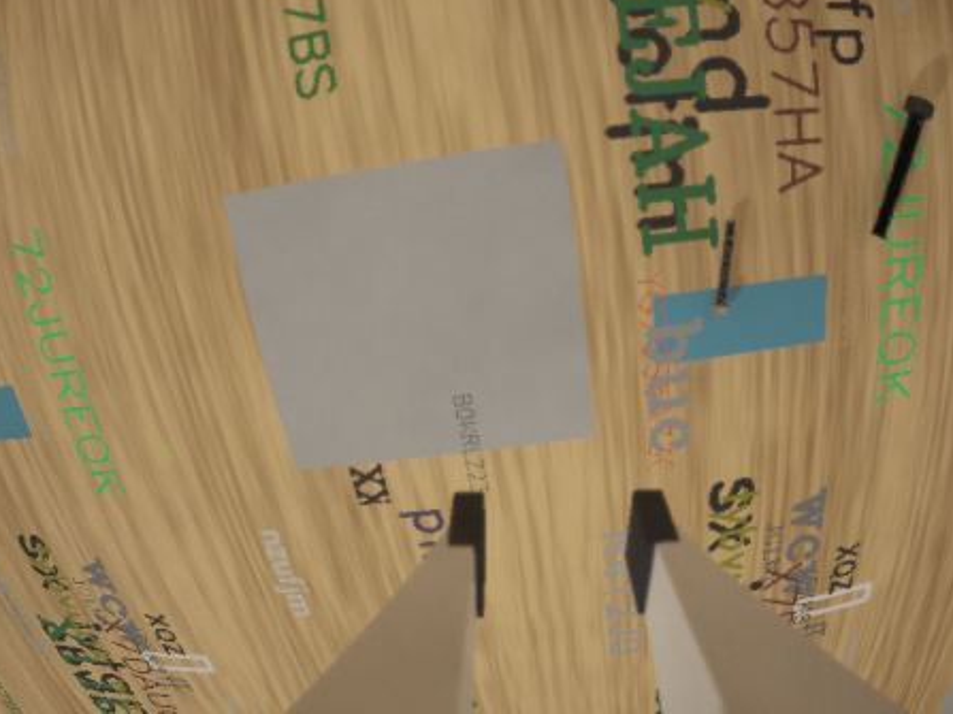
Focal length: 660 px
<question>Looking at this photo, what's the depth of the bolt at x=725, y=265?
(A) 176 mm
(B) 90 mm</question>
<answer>(A) 176 mm</answer>
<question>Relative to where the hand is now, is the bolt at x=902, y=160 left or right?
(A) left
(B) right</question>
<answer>(B) right</answer>
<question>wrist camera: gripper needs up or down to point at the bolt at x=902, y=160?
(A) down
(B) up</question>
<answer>(B) up</answer>
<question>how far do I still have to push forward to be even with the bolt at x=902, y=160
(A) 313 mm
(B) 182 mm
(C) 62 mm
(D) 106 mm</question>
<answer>(C) 62 mm</answer>
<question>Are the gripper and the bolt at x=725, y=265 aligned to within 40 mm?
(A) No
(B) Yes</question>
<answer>(A) No</answer>
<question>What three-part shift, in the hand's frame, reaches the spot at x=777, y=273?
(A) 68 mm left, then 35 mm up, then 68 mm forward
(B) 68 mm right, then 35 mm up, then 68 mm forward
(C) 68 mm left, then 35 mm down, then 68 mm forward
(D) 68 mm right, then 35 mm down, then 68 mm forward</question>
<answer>(B) 68 mm right, then 35 mm up, then 68 mm forward</answer>
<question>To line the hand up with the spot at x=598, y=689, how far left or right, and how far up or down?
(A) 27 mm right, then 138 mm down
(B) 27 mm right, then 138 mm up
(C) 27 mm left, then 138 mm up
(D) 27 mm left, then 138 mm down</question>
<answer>(A) 27 mm right, then 138 mm down</answer>
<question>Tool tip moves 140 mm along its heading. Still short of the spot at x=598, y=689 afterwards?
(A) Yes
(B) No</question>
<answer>(B) No</answer>
